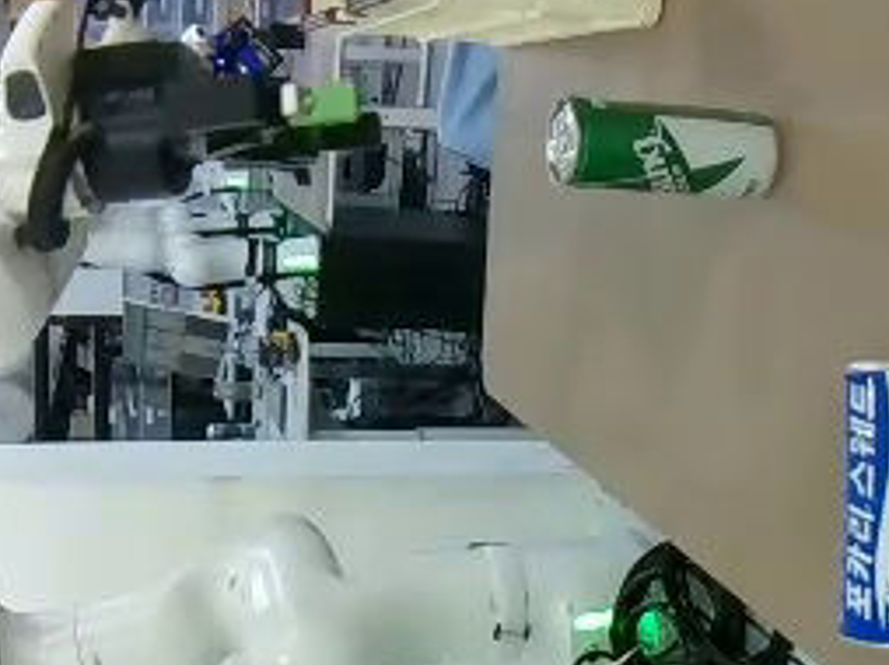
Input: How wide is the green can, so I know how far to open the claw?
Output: About 51 mm
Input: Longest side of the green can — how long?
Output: About 138 mm
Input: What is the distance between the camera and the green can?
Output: About 710 mm
